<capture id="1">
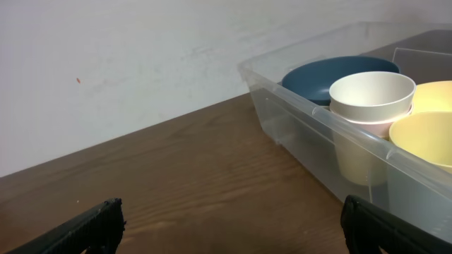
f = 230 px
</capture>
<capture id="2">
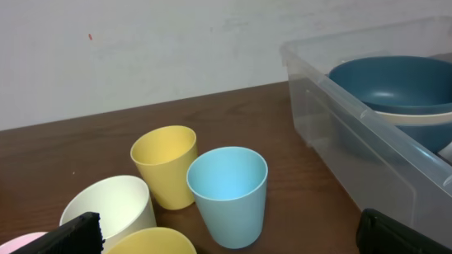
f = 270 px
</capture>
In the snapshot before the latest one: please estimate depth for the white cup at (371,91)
25.4 cm
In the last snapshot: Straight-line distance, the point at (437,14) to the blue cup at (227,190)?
60.4 cm
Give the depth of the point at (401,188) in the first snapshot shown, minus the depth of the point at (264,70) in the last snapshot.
-42.5 cm
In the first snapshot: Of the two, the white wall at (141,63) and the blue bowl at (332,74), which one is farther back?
The white wall
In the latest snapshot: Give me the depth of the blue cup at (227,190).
30.0 cm
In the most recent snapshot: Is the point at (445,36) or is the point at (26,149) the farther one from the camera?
The point at (26,149)
